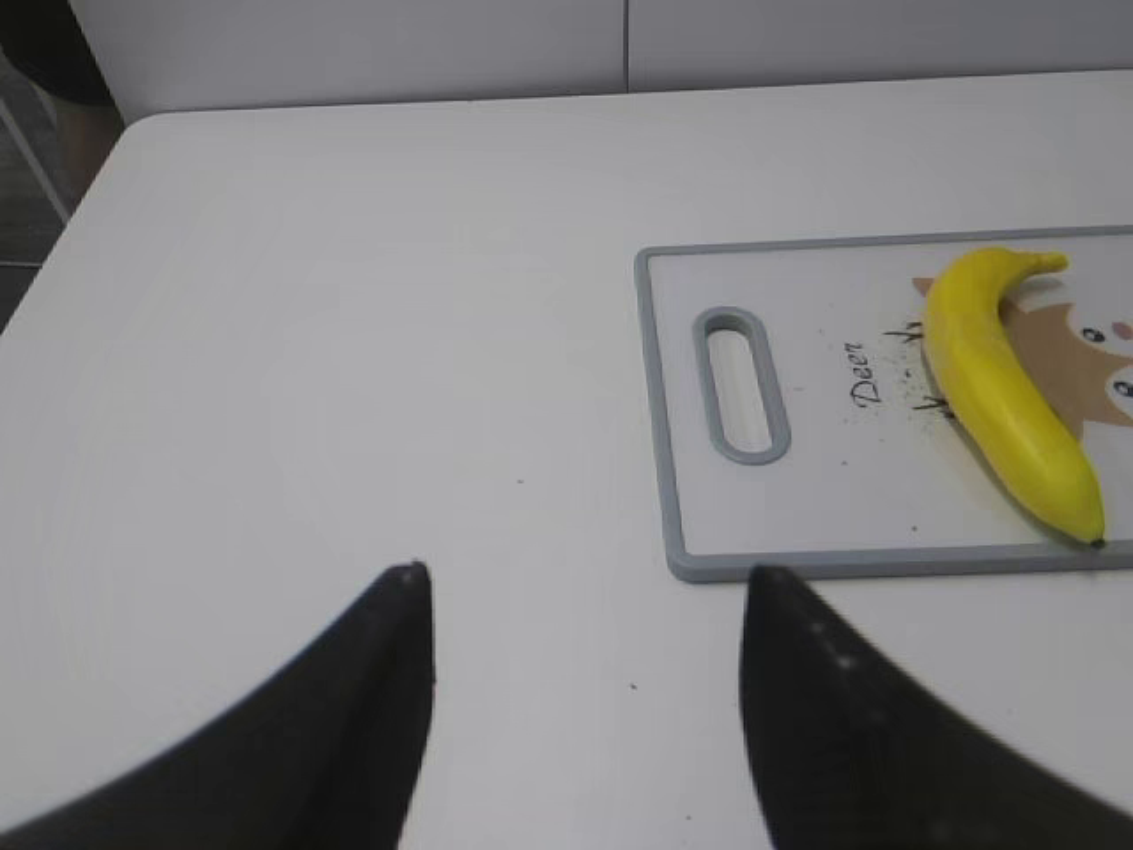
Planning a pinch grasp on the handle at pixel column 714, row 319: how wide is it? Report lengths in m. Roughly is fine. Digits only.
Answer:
0.04
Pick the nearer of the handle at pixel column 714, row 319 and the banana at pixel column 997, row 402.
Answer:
banana
